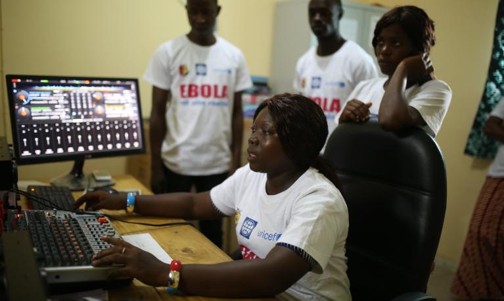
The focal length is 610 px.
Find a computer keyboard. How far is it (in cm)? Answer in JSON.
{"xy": [52, 196], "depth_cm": 209.8}
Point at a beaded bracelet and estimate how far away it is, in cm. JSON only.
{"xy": [174, 276], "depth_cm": 155.5}
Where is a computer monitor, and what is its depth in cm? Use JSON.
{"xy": [74, 121], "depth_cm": 231.1}
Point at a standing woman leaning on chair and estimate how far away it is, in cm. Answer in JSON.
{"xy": [402, 77], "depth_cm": 199.7}
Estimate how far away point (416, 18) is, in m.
2.044
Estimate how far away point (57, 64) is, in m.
3.097
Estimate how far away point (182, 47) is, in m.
2.700
